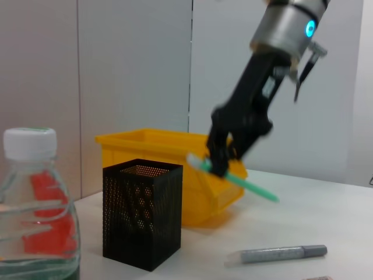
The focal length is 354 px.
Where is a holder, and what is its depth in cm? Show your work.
Pixel: (141, 212)
Endpoints: (103, 214), (181, 214)
Span in pixels = 181 - 103 = 78 px
Physical span: about 9.6 cm
Distance from the camera = focal length * physical span / span in pixels = 354 * 9.6 / 78 = 43.6 cm
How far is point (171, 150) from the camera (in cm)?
50.4
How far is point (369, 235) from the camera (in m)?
0.521
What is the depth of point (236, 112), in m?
0.377
